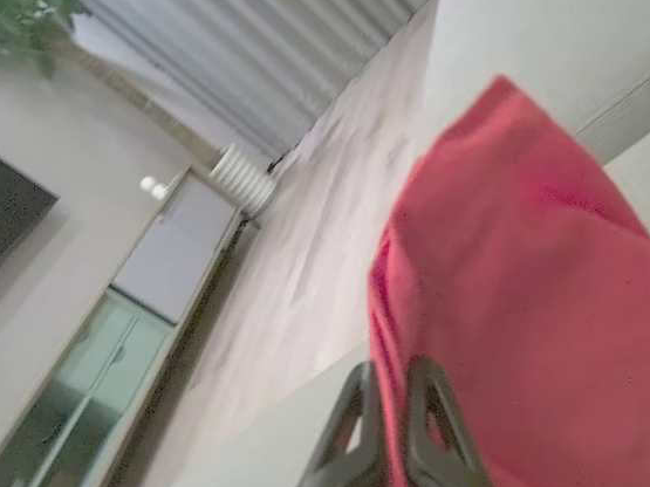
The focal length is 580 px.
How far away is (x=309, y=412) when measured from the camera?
443 mm

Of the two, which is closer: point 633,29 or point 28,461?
point 633,29

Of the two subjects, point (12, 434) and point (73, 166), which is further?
point (73, 166)

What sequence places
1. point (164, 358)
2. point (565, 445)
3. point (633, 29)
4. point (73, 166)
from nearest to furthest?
point (565, 445)
point (633, 29)
point (164, 358)
point (73, 166)

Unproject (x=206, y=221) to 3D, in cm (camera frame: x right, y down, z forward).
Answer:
(-59.1, -10.0, 305.9)

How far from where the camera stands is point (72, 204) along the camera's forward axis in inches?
118.83

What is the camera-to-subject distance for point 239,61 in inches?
155.66

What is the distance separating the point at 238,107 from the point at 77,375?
2.42 metres

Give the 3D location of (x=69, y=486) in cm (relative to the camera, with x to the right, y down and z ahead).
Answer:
(-90.5, 86.0, 203.4)

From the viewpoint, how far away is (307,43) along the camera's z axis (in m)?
3.79

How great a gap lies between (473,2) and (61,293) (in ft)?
7.81

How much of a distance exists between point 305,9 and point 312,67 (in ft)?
1.08

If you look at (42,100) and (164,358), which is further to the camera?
(42,100)

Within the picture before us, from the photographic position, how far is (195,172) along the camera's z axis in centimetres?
321.2

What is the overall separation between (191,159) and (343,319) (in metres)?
2.40

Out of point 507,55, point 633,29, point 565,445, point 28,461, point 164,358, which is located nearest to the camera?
point 565,445

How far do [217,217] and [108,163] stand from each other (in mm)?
684

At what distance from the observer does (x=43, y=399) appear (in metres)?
2.13

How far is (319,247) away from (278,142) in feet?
7.25

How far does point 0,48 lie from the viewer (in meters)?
3.16

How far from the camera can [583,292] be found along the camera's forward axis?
0.440 feet

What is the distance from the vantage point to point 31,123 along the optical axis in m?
3.13

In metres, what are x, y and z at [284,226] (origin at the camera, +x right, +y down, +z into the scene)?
(-0.190, -0.075, 2.849)
